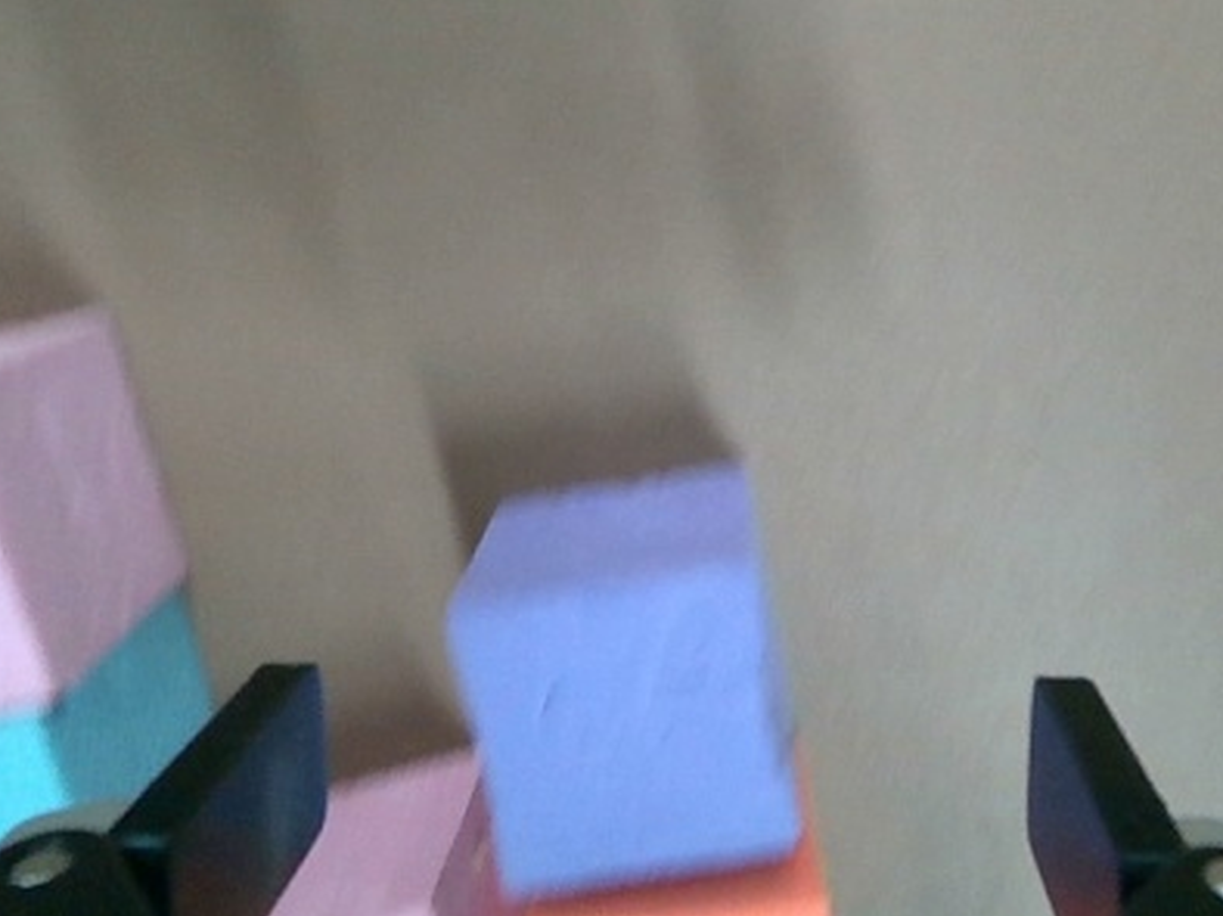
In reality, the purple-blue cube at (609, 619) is 5.7 cm wide.
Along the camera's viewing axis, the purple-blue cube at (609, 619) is 21.7 cm out.
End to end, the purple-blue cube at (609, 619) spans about 8.2 cm.
